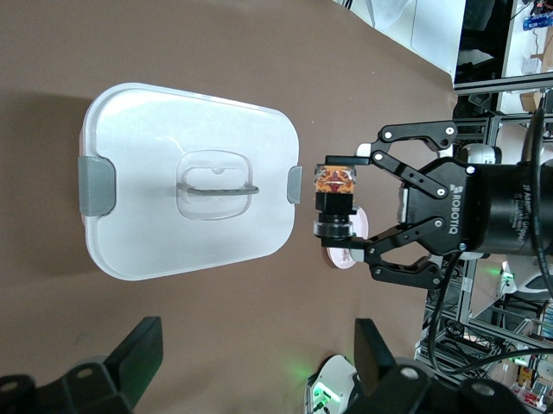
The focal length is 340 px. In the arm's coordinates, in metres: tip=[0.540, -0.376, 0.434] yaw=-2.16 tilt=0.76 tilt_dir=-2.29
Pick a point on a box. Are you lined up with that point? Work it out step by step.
Box: pixel (155, 234)
Where the gripper would land if lowered straight down: (93, 236)
Gap right in the picture ~ 0.071 m
Gap up in the picture ~ -0.010 m
Picture right, in the arm's axes = (cos(yaw), sin(yaw)) = (cos(-2.16), sin(-2.16)) = (-0.556, -0.831)
Picture up, in the arm's axes = (-sin(yaw), cos(yaw)) = (0.831, -0.556)
Move = gap right * picture right + gap up * picture up = 0.071 * (-0.556, -0.831) + (-0.010) * (0.831, -0.556) = (-0.048, -0.053) m
New position = tip + move = (0.540, -0.376) + (-0.048, -0.053) = (0.492, -0.429) m
Length of the move = sqrt((-0.048)**2 + (-0.053)**2) = 0.072 m
Lined up (within 0.02 m)? 0.072 >= 0.02, so no
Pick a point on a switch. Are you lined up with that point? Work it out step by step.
Switch: pixel (334, 197)
Where the gripper would land if lowered straight down: (93, 236)
Gap right in the picture ~ 0.122 m
Gap up in the picture ~ 0.051 m
Picture right, in the arm's axes = (cos(yaw), sin(yaw)) = (cos(-2.16), sin(-2.16)) = (-0.556, -0.831)
Picture up, in the arm's axes = (-sin(yaw), cos(yaw)) = (0.831, -0.556)
Move = gap right * picture right + gap up * picture up = 0.122 * (-0.556, -0.831) + 0.051 * (0.831, -0.556) = (-0.025, -0.130) m
New position = tip + move = (0.540, -0.376) + (-0.025, -0.130) = (0.515, -0.506) m
Length of the move = sqrt((-0.025)**2 + (-0.130)**2) = 0.132 m
Lined up (within 0.02 m)? 0.132 >= 0.02, so no
